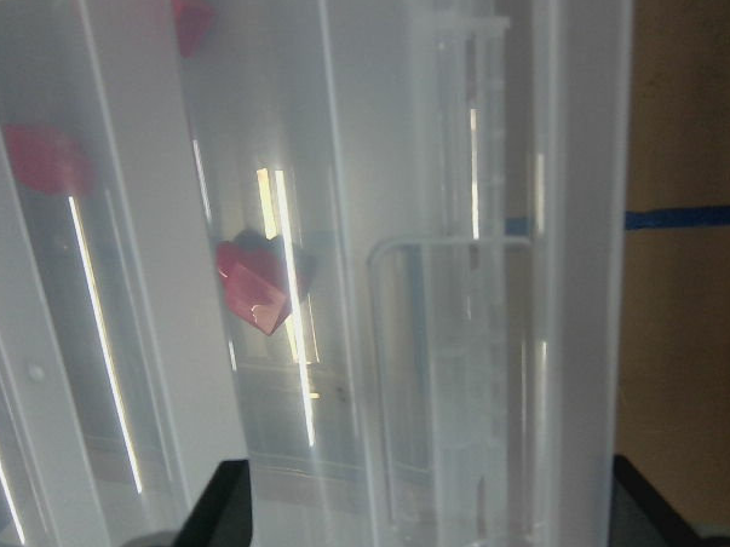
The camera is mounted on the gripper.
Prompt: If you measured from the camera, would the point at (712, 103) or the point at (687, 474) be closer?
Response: point at (712, 103)

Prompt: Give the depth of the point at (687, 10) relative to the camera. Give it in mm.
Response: 245

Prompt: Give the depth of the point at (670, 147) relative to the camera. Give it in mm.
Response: 265

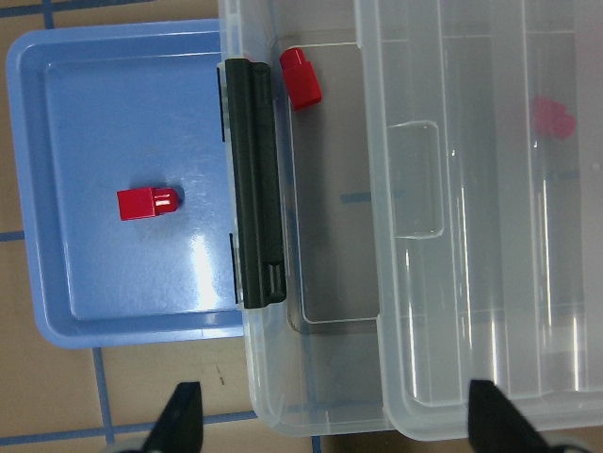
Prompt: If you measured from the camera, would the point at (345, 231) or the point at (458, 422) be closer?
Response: point at (458, 422)

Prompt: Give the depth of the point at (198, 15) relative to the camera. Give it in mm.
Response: 475

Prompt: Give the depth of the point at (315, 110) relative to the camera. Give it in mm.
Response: 480

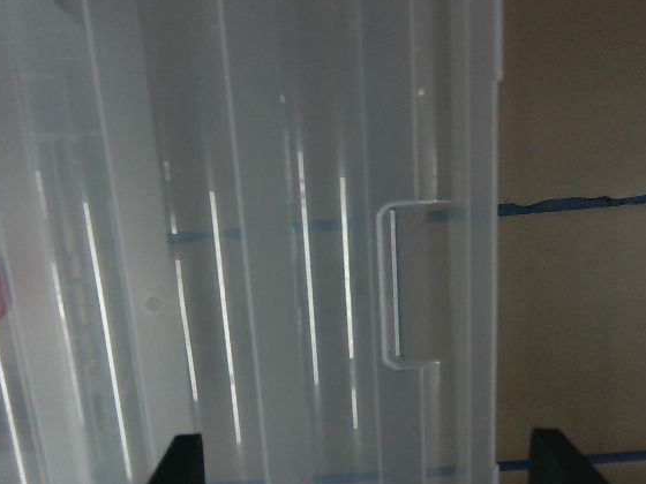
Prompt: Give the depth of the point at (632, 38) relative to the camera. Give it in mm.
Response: 408

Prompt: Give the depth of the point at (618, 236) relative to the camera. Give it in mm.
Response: 440

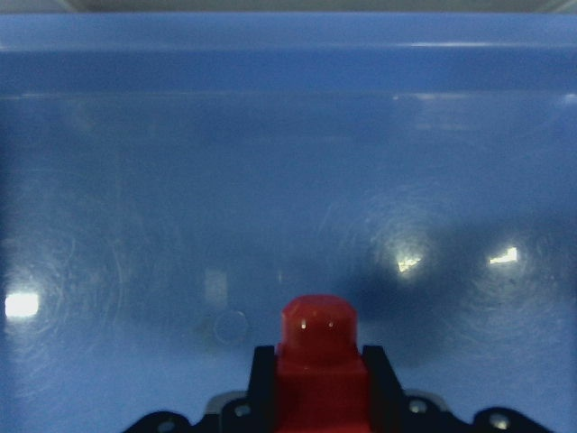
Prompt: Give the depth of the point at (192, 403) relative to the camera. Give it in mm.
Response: 200

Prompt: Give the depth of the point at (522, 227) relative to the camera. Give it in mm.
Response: 201

